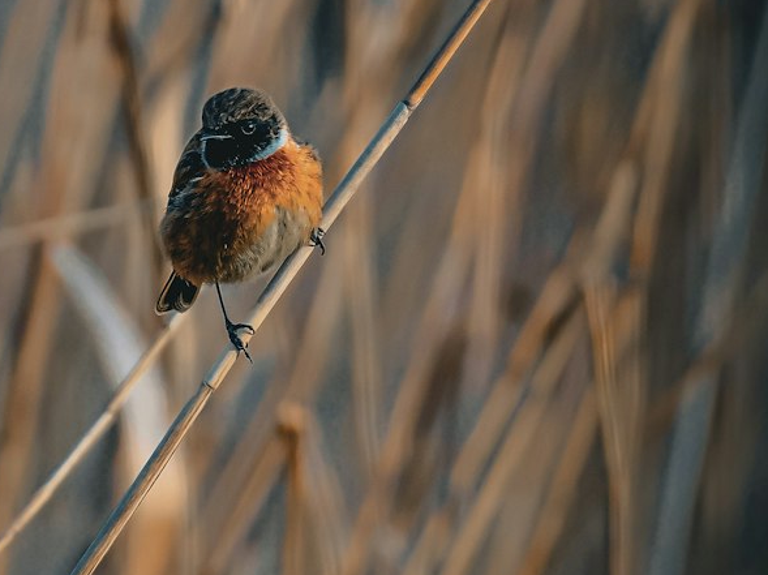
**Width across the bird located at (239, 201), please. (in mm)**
Best guess: 67mm.

